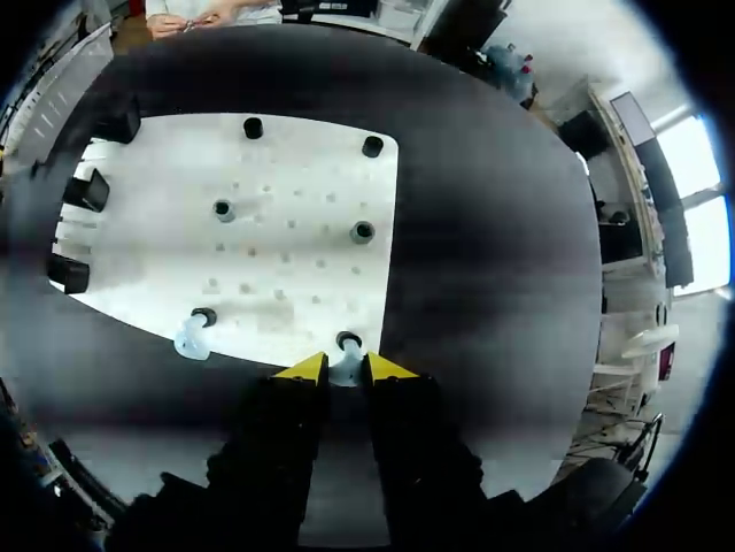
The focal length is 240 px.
Euclidean the black peg at pixel (342,337)–pixel (252,335) (millimeters): 51
front-most of pixel (196,317), the black peg at pixel (342,337): pixel (196,317)
camera range to pixel (332,460) (millimeters): 125
pixel (419,276) camera range (millimeters): 154
camera range to pixel (224,246) (millimeters): 125
